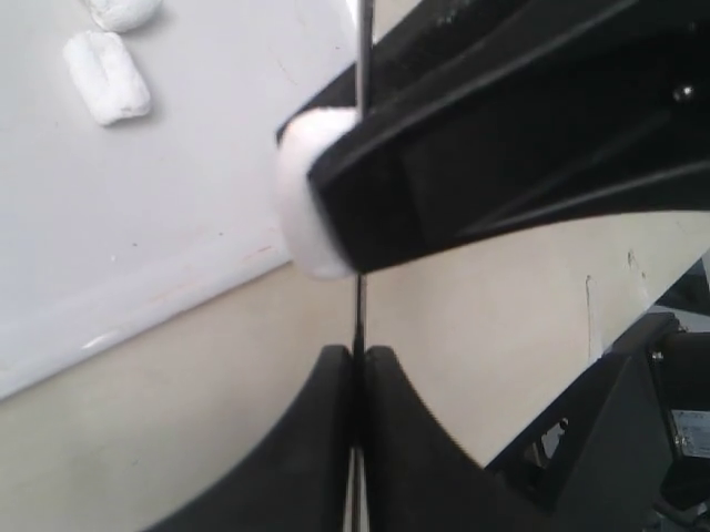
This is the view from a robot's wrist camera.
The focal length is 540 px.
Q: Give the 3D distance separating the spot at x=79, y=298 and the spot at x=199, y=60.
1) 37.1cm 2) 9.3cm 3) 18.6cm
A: 2
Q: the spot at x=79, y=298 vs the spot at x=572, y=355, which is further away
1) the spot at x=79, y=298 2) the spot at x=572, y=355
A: 2
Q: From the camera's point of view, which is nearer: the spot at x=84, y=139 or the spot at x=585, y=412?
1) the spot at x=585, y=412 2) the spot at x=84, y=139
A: 2
